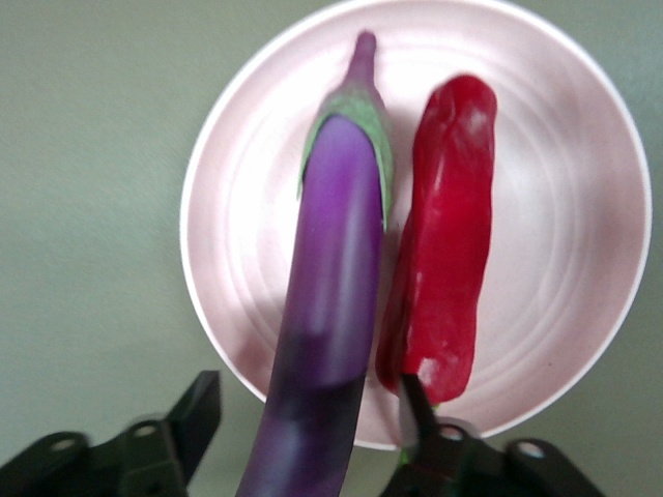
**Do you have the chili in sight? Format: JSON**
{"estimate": true}

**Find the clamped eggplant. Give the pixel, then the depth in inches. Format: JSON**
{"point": [326, 311], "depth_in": 6}

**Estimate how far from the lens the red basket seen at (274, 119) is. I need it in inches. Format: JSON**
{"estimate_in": null}

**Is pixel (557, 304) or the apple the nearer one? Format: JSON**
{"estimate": null}

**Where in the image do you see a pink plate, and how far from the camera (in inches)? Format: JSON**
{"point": [579, 207], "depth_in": 7}

